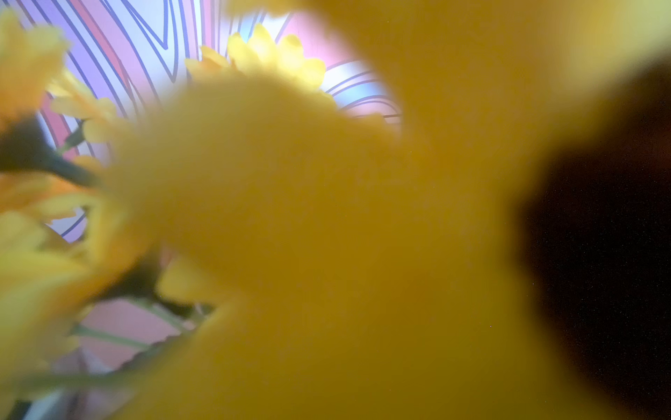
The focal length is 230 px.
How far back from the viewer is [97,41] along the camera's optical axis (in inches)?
10.67

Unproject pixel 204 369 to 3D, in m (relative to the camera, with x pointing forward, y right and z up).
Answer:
(0.046, -0.026, -0.030)

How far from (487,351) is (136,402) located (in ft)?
0.235

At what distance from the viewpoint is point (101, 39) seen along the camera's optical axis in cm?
27.1

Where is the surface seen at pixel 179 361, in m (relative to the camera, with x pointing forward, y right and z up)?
(0.049, -0.033, -0.030)

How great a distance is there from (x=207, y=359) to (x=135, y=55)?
1.246 feet

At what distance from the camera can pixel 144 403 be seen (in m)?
0.052

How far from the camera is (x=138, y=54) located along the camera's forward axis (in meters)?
0.284

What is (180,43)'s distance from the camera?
0.947 ft

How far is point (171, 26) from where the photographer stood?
0.920 feet

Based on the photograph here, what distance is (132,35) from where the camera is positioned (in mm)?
276

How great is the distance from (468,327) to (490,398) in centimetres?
1.0

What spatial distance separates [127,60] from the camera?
0.931 ft

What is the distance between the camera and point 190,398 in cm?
4.3

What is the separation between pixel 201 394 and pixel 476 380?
0.049 m

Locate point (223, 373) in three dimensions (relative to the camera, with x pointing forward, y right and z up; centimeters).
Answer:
(4.5, -2.2, -3.0)
